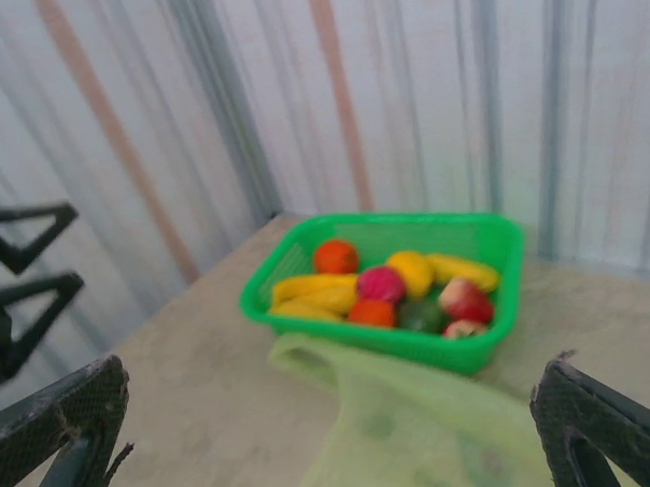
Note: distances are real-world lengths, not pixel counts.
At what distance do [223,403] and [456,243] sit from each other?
419 millimetres

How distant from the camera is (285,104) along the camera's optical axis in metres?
0.858

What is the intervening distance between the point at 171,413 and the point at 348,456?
268 millimetres

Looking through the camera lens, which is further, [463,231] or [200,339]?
[200,339]

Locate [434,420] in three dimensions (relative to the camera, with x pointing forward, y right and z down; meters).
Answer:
(0.486, 0.125, 0.204)

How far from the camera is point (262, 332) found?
68.8 cm

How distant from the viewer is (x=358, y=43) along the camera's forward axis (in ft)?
2.240

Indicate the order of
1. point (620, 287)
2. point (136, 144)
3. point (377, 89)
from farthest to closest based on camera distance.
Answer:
point (136, 144)
point (377, 89)
point (620, 287)

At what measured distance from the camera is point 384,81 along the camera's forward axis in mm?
694

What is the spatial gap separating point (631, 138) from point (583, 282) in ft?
0.666

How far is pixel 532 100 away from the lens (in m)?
0.573

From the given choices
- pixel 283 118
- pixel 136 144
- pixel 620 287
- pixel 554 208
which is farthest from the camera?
pixel 283 118

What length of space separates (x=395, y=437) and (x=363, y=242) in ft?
1.111

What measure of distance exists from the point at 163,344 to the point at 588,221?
706mm

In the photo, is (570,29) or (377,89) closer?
(570,29)

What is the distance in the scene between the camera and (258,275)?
2.145ft

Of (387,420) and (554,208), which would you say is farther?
(554,208)

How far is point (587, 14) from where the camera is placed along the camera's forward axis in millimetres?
485

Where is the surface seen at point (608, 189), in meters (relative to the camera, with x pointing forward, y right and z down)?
(0.578, 0.393, -0.075)

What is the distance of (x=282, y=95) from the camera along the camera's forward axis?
0.851 meters

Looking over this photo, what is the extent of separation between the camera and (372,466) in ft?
1.523

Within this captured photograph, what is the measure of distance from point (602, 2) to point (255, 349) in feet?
2.089

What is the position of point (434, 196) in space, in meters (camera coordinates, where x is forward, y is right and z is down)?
(0.764, 0.198, -0.086)
